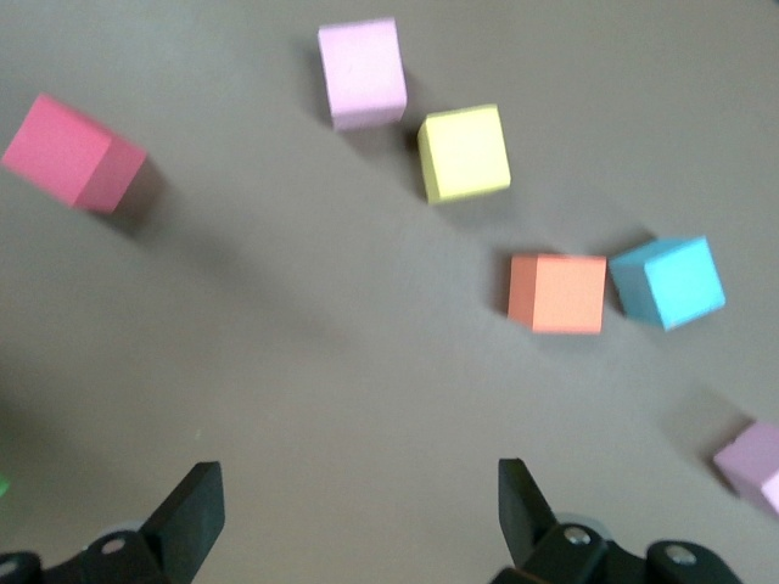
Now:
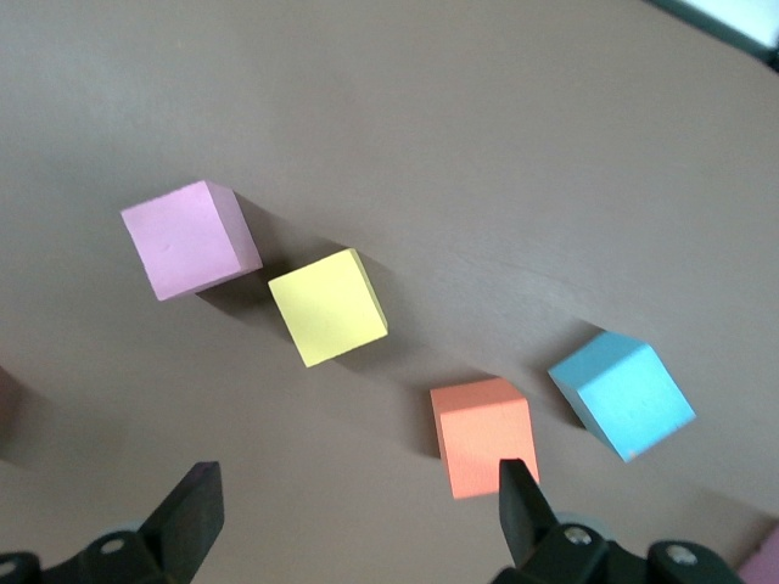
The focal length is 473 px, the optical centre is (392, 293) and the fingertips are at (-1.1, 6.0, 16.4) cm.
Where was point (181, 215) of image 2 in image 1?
[368, 44]
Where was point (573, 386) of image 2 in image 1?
[639, 263]
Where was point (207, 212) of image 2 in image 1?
[389, 45]
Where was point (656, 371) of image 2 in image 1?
[705, 261]
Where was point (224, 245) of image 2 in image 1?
[396, 76]
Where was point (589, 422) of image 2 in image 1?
[639, 301]
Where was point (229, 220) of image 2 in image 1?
[401, 59]
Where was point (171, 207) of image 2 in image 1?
[360, 35]
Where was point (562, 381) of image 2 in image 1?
[623, 264]
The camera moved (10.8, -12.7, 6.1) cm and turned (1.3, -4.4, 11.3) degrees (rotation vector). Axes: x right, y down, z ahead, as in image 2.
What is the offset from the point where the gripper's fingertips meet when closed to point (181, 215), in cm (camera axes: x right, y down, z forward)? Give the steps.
In image 1: (368, 44)
Lens distortion: small
With the camera's turn undone = (368, 44) rotated by (-1.3, 4.4, -11.3) degrees = (358, 64)
Disparity in x = 358 - 181 = 177 px
Pixels from centre = 358 - 392 = -34 px
Depth = (focal length * move right - pixels from centre * move ahead) / disparity = (473 * 10.8 - (-34) * 6.1) / 177 = (5108.4 - (-207.4)) / 177 = 5315.8 / 177 = 30.0 cm
Right of the camera = (x - centre x) * depth / focal length = (181 - 392) * 30.0 / 473 = -13.4 cm
Down from the camera = (y - centre y) * depth / focal length = (215 - 293) * 30.0 / 473 = -4.9 cm
From the fingertips = (right, down, depth) - fingertips = (-13.4, -4.9, 30.0) - (-1.1, 6.0, 16.4) = (-12.3, -10.9, 13.6) cm
Between the fingers? no
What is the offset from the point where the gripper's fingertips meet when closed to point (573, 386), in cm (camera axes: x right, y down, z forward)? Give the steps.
In image 1: (639, 263)
Lens distortion: small
With the camera's turn undone = (639, 263) rotated by (-1.3, 4.4, -11.3) degrees = (676, 219)
Disparity in y = 219 - 386 = -167 px
Pixels from centre = 219 - 293 = -74 px
Depth = (focal length * move down - pixels from centre * move ahead) / disparity = (473 * (-12.7) - (-74) * 6.1) / (-167) = (-6007.1 - (-451.4)) / (-167) = -5555.7 / (-167) = 33.3 cm
Right of the camera ≈ 12.9 cm
Down from the camera ≈ 6.6 cm
From the fingertips = (right, down, depth) - fingertips = (12.9, 6.6, 33.3) - (-1.1, 6.0, 16.4) = (14.0, 0.6, 16.9) cm
Between the fingers? no
